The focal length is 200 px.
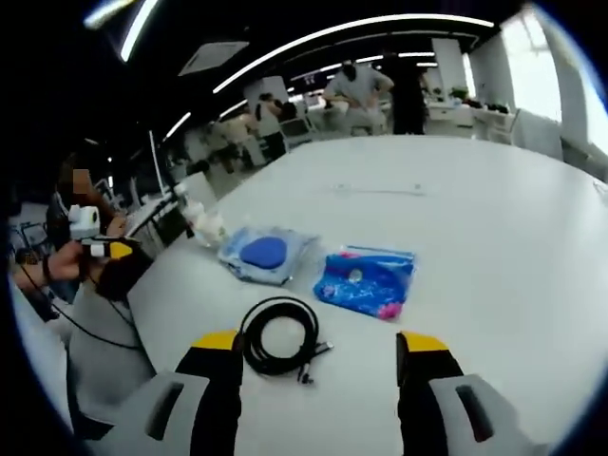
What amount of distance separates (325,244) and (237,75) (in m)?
5.11

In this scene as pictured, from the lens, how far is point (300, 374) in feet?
0.61

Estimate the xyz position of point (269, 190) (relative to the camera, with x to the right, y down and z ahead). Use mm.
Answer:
(-153, -161, 665)

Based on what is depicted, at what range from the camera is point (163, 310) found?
1.081ft

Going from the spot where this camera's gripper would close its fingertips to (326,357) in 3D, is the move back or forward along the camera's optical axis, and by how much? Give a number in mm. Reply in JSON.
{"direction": "forward", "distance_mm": 74}

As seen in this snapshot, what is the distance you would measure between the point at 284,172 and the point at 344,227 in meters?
0.51

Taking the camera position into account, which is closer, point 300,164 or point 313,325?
point 313,325

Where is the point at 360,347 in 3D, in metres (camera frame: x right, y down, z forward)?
(0.053, 0.126, 0.201)

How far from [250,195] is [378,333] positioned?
628 mm

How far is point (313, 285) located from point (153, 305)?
1.329 feet

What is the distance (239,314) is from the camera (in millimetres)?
283

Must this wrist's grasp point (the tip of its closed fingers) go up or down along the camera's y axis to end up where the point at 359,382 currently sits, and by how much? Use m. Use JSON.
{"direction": "down", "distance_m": 0.097}

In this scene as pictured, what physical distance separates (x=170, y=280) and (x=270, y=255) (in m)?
0.30

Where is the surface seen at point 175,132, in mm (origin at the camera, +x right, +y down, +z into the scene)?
(-3645, -2757, 3805)

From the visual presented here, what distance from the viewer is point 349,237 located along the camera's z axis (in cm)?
35.8

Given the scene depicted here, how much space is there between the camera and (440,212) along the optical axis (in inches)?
13.30

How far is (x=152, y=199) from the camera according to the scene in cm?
62.9

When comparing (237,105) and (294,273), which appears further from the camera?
(237,105)

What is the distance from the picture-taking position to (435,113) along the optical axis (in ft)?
6.61

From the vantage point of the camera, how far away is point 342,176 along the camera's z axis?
589 millimetres

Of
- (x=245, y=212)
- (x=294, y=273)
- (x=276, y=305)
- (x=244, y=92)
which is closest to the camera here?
(x=276, y=305)

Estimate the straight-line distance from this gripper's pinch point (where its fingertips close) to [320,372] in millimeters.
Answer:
113

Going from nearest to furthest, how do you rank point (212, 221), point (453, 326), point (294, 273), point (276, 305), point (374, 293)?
1. point (453, 326)
2. point (374, 293)
3. point (276, 305)
4. point (294, 273)
5. point (212, 221)

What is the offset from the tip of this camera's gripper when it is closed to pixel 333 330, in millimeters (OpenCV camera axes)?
(13, 59, 101)

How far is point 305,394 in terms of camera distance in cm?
16.9

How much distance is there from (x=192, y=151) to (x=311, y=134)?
12.104 ft
